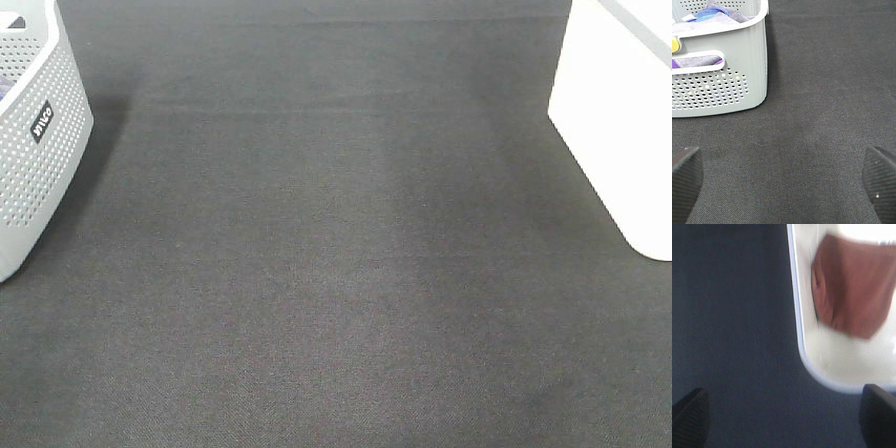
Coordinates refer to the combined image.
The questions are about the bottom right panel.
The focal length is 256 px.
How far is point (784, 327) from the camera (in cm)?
46.1
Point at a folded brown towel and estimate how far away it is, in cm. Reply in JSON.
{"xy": [856, 291], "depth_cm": 44.3}
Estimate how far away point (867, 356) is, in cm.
42.8
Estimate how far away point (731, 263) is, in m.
0.504
